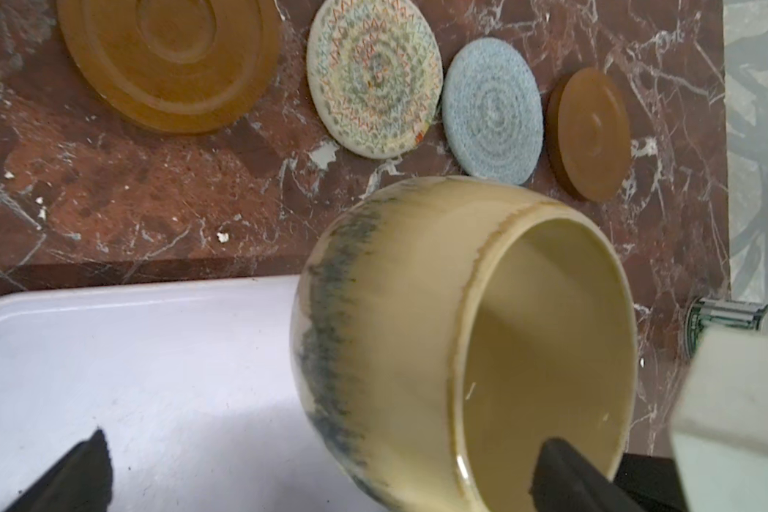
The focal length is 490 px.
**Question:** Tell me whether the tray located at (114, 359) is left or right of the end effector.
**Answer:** The answer is left.

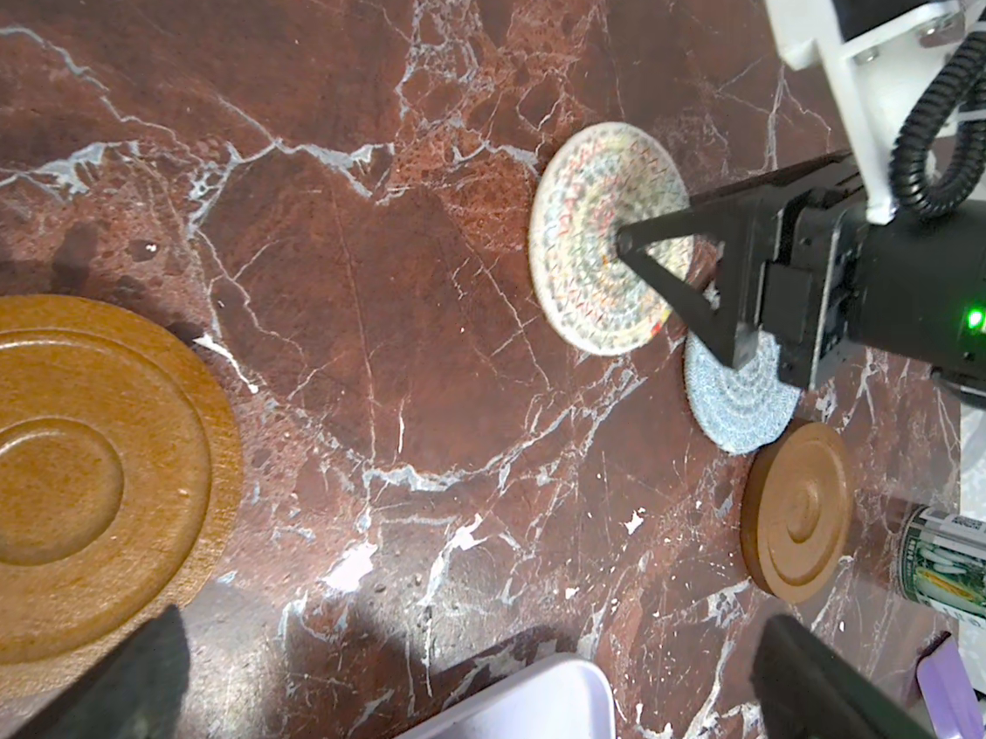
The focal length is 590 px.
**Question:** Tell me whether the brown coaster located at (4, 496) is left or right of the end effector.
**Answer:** The answer is left.

